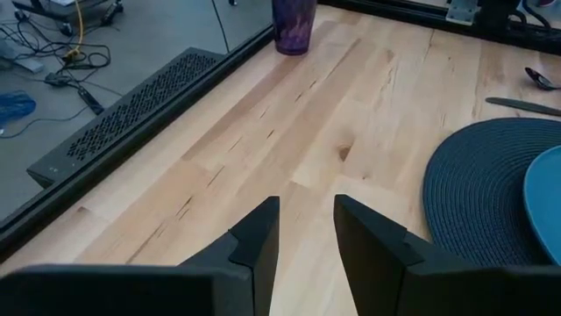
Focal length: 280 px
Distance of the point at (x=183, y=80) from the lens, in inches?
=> Roughly 32.9 in from the viewpoint.
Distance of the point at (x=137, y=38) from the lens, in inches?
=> Roughly 91.7 in from the viewpoint.
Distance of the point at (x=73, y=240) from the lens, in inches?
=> Roughly 10.7 in from the viewpoint.
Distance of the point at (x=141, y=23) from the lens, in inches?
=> Roughly 99.0 in from the viewpoint.
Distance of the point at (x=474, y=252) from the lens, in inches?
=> Roughly 10.5 in from the viewpoint.
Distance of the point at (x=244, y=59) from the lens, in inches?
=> Roughly 19.3 in from the viewpoint.
